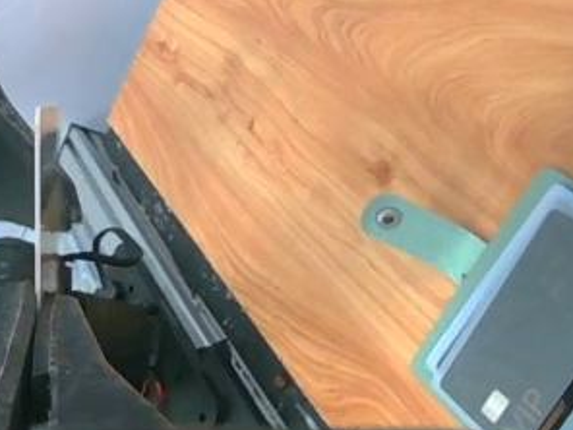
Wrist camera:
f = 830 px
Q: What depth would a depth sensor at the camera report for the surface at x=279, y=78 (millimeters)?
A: 538 mm
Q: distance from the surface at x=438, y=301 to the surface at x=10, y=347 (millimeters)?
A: 310 mm
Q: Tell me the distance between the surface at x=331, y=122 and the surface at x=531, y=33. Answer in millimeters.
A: 124 mm
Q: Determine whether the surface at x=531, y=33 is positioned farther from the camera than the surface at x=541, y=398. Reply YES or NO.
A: YES
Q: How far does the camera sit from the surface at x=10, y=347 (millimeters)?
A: 105 mm
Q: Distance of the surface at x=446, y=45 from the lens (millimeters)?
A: 434 mm
